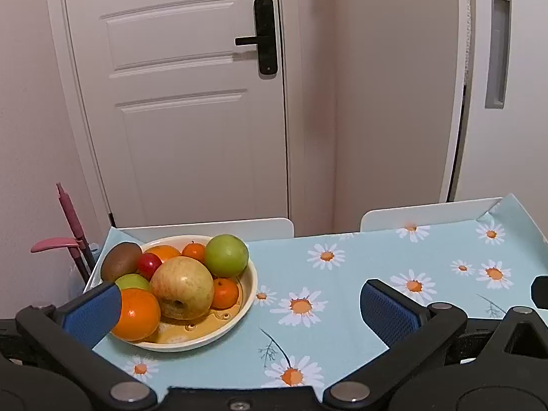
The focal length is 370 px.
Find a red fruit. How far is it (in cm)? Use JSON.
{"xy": [149, 262], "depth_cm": 43.2}
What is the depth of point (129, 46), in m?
1.214
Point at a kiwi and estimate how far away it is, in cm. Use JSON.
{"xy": [121, 260], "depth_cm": 43.8}
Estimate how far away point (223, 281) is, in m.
0.438
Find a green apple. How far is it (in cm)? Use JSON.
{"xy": [227, 253], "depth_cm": 44.1}
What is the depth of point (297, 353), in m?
0.375
